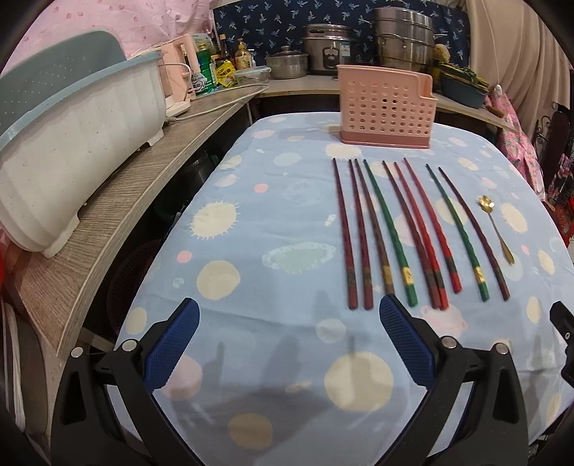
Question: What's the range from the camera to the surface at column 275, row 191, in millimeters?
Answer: Around 296mm.

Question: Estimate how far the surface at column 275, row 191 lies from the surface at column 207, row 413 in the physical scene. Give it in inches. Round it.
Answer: Around 11in.

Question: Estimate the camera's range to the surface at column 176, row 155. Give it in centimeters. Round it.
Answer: Around 29cm.

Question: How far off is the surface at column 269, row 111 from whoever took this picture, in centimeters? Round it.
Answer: Around 76cm.

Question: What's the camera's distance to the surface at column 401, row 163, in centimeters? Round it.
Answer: Around 31cm.

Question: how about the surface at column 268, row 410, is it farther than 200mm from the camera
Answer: Nope.

